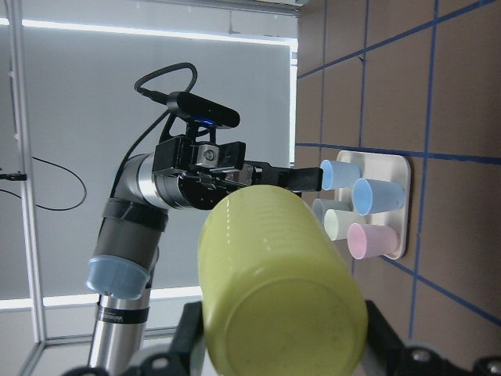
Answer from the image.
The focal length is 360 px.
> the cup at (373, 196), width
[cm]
~6.5 centimeters.
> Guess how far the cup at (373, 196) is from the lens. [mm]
~712 millimeters.
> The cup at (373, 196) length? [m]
~0.102 meters.
